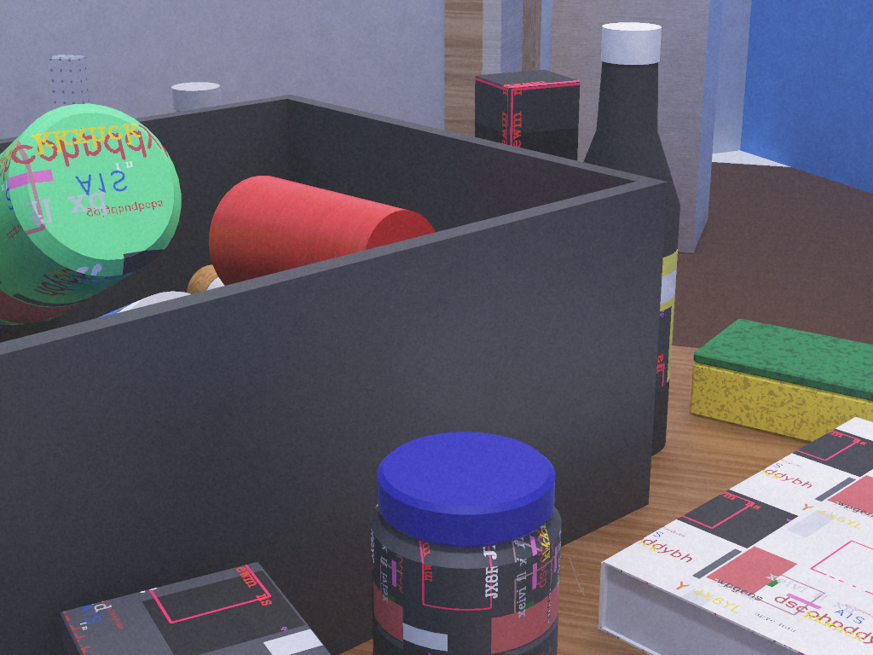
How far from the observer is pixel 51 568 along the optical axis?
46.2 centimetres

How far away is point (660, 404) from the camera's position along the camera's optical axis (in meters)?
0.74

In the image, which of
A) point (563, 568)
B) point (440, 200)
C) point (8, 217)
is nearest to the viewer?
point (8, 217)

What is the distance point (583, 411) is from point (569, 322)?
0.05 meters

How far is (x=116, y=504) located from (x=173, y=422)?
0.04m

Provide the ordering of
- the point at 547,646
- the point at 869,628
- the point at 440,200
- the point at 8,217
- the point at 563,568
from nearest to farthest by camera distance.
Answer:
1. the point at 547,646
2. the point at 869,628
3. the point at 8,217
4. the point at 563,568
5. the point at 440,200

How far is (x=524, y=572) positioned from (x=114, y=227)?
0.25 m

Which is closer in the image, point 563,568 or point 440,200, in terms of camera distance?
point 563,568

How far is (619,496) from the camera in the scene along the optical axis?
67.5 centimetres

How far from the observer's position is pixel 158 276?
803 millimetres

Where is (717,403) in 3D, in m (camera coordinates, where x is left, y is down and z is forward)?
(-0.164, 0.044, 0.787)

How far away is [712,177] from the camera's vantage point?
16.169 feet

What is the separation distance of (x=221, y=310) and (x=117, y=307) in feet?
1.07

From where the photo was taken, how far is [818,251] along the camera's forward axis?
4075 millimetres

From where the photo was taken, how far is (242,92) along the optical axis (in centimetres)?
439.2

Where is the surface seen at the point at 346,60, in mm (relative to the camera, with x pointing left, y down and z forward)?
(300, -893, 4512)

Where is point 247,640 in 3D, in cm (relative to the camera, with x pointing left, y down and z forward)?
(6.2, 10.3, 44.2)

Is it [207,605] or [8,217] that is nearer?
[207,605]

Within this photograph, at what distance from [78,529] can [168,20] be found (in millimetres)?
3954

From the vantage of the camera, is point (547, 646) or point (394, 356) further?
point (394, 356)

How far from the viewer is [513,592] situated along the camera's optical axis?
17.32 inches

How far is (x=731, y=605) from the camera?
0.54m

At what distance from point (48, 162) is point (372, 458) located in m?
0.19
